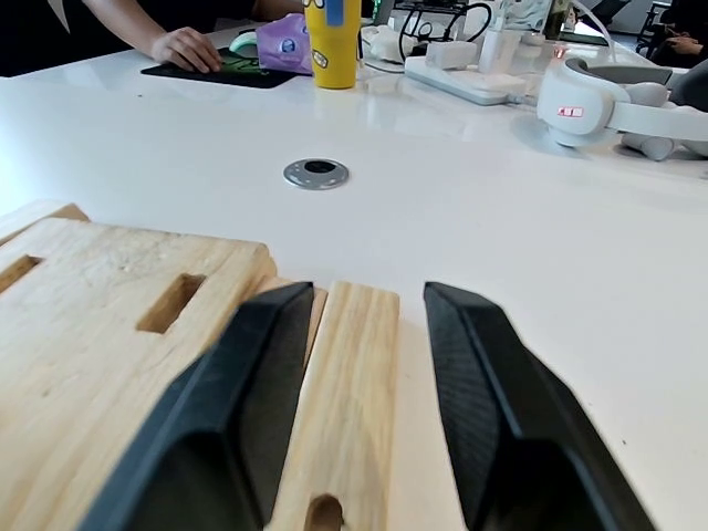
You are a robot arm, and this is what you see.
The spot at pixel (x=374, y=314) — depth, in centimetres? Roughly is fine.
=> 15 centimetres
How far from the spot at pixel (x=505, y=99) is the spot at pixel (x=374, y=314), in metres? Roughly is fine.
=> 0.49 metres
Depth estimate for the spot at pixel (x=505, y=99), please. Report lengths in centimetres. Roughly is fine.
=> 50 centimetres
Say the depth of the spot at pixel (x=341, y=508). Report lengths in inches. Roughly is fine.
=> 4 inches
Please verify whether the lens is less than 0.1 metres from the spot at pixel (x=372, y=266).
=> no
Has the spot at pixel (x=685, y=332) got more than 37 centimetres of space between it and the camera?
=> no
